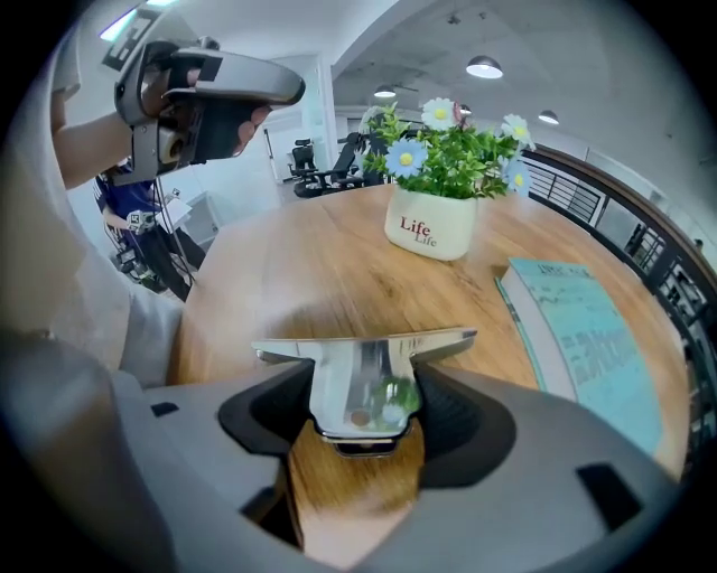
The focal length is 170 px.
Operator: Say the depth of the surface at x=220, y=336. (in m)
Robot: 0.141
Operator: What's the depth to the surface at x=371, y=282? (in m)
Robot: 0.183
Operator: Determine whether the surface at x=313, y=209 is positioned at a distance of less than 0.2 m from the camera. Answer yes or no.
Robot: No.
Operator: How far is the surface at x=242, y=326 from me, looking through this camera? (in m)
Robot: 0.149
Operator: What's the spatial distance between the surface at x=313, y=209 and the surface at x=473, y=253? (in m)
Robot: 0.323
